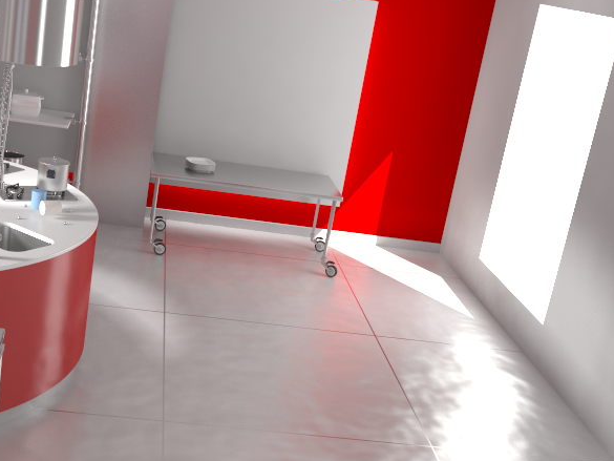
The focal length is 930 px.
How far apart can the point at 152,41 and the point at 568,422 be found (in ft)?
14.2

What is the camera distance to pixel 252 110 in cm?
795

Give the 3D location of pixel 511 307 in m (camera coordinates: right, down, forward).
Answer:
(1.54, 0.58, 7.13)

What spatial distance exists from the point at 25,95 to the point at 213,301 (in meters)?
2.28

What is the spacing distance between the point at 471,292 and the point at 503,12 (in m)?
2.41

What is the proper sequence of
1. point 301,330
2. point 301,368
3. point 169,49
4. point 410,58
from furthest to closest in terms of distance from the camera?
point 410,58 > point 169,49 > point 301,330 > point 301,368

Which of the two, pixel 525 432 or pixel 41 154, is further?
pixel 41 154

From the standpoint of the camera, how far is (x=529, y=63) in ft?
24.4

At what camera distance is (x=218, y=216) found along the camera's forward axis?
849 cm

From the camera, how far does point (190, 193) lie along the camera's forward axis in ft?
27.6

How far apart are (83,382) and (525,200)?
4169 mm

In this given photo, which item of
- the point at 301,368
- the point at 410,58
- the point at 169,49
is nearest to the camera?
the point at 301,368

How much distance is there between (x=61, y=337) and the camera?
4.85 metres

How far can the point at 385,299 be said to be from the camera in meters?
7.40

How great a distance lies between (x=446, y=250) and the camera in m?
8.72

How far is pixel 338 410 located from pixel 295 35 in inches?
141

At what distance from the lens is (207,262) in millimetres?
7511

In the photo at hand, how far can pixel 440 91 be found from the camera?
27.7 ft

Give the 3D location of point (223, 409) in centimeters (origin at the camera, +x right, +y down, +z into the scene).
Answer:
(-47, 100, 520)

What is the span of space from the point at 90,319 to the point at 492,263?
3475 mm

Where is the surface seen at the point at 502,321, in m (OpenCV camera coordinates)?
(1.50, 0.70, 7.27)

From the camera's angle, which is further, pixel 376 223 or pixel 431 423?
pixel 376 223

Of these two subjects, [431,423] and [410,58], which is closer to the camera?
[431,423]
